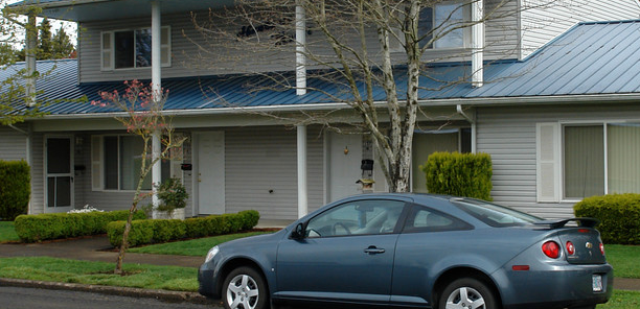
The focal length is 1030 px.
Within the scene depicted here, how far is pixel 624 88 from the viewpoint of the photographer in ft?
57.6

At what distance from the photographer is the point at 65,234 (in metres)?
20.4

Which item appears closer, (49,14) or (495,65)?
(495,65)

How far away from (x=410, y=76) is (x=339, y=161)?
26.8ft

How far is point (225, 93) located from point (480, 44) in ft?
19.5

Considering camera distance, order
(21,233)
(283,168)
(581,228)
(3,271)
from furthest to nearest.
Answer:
(283,168)
(21,233)
(3,271)
(581,228)

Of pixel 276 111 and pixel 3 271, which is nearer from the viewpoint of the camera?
pixel 3 271

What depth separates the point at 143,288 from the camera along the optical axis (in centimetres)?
1324

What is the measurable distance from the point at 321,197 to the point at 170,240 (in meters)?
4.29

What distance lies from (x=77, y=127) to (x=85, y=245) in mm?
6056

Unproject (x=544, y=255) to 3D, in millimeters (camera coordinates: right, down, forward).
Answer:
(1970, 882, 9063)

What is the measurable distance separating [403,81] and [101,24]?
367 inches

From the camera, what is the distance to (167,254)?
17483 mm

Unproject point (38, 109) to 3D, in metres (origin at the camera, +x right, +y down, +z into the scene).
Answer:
(-6.63, -1.08, 24.20)

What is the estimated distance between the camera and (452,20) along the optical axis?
65.8 ft

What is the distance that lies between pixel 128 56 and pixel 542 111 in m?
11.5

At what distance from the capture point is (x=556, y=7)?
2168cm

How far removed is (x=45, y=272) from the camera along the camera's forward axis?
14986 millimetres

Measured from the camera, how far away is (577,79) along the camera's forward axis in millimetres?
18437

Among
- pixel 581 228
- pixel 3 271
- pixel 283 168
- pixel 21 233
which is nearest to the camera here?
pixel 581 228

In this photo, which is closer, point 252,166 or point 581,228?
point 581,228

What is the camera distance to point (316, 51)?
22.1m

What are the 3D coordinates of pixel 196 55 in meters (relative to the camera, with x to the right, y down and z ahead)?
(-2.96, -2.36, 24.47)
